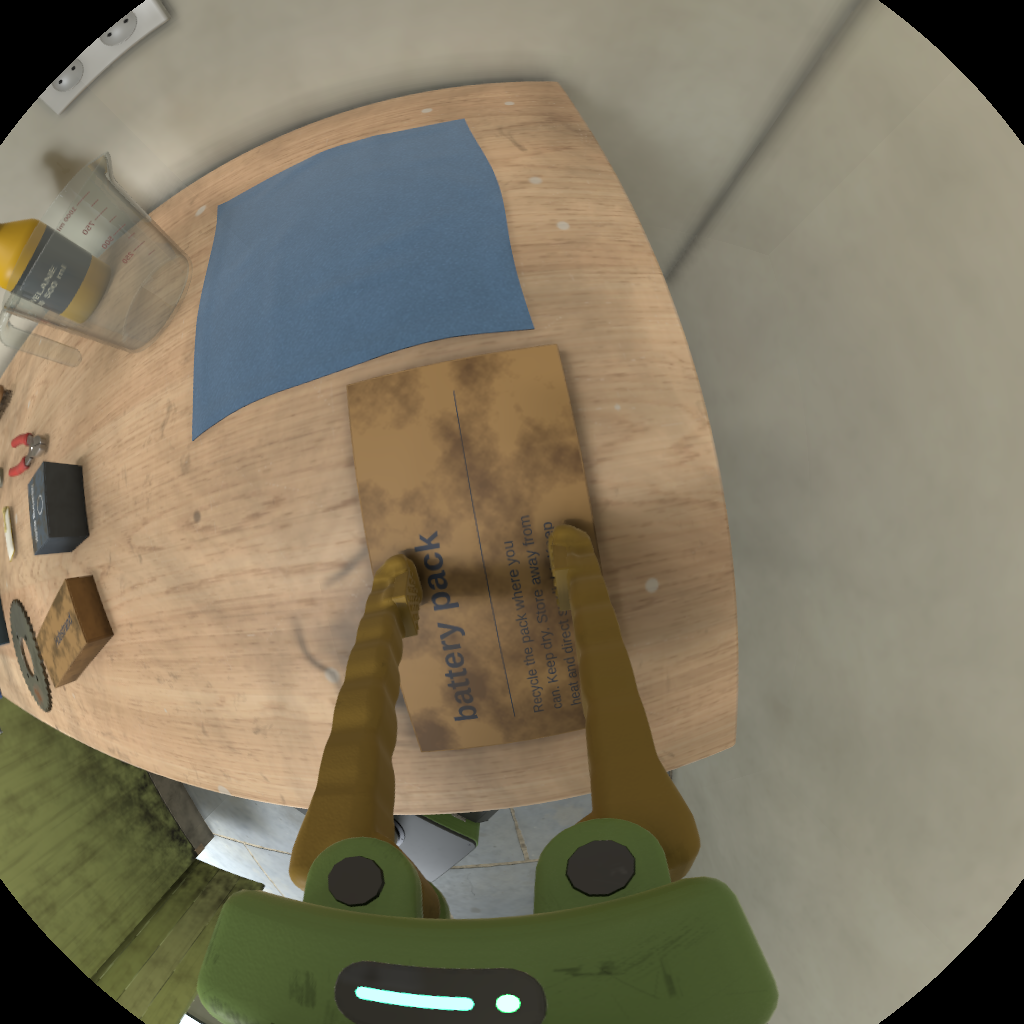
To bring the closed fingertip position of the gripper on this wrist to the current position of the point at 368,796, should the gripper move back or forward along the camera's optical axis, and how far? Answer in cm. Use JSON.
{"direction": "back", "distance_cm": 11.8}

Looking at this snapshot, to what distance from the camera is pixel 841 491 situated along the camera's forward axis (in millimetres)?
360

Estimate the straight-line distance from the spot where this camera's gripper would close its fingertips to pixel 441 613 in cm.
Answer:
3.2

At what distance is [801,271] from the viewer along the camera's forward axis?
31.9 centimetres

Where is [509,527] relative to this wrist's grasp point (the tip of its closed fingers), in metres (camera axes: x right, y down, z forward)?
(0.012, -0.018, 0.005)

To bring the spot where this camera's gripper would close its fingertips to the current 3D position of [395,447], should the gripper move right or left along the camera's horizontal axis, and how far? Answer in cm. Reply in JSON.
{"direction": "left", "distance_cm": 4.3}

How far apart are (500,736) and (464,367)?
18.9cm

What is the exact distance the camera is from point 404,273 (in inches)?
7.76

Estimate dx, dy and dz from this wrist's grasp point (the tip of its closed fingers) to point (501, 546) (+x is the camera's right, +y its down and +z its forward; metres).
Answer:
(0.008, -0.009, 0.005)

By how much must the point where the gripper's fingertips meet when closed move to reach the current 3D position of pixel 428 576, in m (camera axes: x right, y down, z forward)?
(-0.027, 0.005, 0.004)

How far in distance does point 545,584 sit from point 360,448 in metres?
0.112

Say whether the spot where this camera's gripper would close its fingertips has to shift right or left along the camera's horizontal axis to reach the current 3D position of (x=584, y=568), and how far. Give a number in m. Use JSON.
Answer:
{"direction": "right", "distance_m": 0.039}

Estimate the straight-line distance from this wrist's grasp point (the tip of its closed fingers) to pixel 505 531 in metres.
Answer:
0.020

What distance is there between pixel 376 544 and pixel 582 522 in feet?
0.325

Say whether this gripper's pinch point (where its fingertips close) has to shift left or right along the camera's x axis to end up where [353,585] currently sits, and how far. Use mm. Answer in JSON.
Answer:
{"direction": "left", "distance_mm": 75}

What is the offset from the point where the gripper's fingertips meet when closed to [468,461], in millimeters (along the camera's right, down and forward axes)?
(-7, -49, 5)

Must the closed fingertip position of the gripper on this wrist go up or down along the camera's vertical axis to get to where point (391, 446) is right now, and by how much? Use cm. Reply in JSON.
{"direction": "up", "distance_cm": 5.7}

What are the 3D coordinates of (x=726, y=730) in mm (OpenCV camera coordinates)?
(146, 149, 200)

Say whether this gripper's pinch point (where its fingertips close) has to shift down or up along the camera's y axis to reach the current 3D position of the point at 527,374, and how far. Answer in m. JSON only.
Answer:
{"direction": "up", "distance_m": 0.092}

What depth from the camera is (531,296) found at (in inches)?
7.86
